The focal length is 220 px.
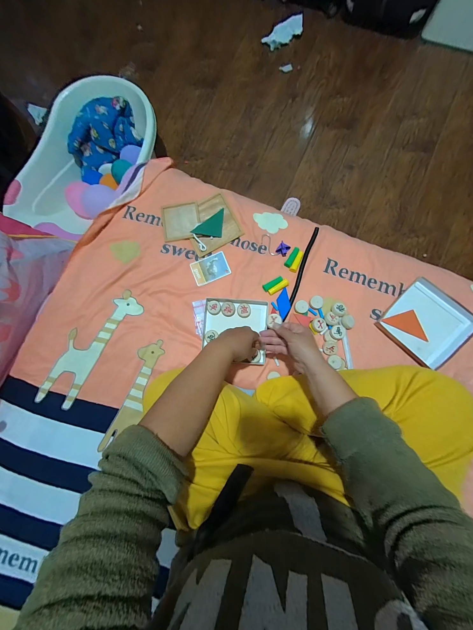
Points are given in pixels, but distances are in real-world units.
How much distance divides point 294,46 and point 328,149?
0.691 meters

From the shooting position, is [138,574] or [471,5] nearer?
[138,574]

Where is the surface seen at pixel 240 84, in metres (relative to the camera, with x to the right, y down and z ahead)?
(0.023, -1.313, 1.233)

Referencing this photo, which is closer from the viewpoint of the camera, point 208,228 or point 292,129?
point 208,228

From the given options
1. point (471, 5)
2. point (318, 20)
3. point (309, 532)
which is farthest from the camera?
point (318, 20)

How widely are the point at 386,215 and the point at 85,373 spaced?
1.397m

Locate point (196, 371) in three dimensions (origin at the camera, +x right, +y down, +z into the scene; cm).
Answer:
(-6.5, 9.1, 35.2)

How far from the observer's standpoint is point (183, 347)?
22.83 inches

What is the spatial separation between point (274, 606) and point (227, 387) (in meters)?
0.264

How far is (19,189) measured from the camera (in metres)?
0.936

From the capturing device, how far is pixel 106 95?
97.8 centimetres

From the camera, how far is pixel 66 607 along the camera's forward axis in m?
0.162

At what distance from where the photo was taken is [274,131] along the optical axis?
1.178 m

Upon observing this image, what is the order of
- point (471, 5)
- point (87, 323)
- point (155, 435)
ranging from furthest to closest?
point (471, 5) > point (87, 323) > point (155, 435)

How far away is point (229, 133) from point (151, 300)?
1165 mm

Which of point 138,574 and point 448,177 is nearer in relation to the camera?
point 138,574

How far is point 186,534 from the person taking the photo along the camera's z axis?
382 millimetres

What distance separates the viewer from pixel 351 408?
1.085 ft

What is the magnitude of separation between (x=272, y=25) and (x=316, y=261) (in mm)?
1709

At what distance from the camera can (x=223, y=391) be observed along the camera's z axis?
401 mm

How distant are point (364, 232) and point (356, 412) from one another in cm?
104.1

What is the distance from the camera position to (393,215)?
3.516 ft

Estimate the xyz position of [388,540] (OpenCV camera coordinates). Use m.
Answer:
(0.179, 0.266, 0.256)
